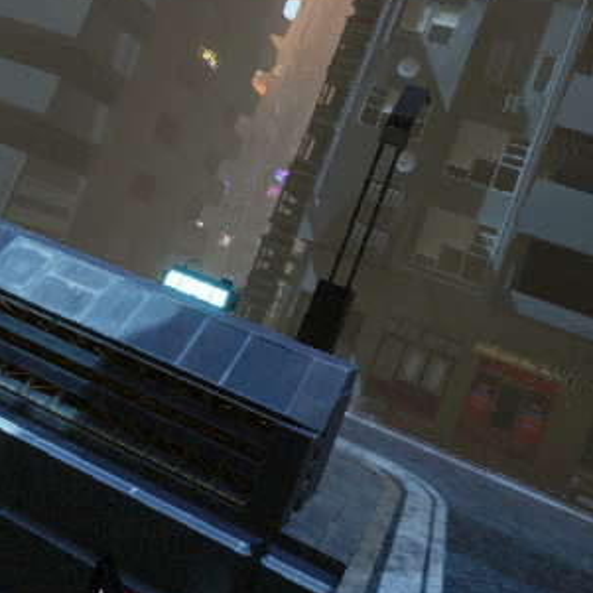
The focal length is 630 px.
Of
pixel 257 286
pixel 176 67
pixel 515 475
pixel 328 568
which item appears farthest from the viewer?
pixel 176 67

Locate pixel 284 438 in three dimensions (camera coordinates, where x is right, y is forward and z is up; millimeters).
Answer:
(-133, 7981, -1706)

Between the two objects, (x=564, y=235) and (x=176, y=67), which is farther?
(x=176, y=67)

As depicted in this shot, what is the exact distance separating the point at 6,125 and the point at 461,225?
17665mm

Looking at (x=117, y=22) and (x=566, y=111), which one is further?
(x=117, y=22)

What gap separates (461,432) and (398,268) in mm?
5251

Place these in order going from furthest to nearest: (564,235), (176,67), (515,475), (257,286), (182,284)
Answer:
(176,67) > (257,286) > (515,475) > (564,235) > (182,284)

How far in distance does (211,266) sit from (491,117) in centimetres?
3405

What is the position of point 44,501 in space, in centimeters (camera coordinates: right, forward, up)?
(-314, 826, -251)

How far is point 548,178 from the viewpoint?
18777 millimetres

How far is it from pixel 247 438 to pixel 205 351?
1.30 meters

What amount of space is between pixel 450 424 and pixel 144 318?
1280 cm

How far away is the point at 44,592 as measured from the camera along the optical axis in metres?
8.18

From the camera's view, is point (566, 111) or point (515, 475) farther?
point (515, 475)

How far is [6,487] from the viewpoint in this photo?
840 centimetres

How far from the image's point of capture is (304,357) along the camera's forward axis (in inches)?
339

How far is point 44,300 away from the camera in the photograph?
29.9 feet

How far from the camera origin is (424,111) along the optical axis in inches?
731

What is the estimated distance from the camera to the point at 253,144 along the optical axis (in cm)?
4960

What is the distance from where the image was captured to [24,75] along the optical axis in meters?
22.6

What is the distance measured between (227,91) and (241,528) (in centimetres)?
2983

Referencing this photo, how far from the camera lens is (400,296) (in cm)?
1980

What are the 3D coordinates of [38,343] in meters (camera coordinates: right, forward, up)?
(-3.56, 8.93, -0.61)
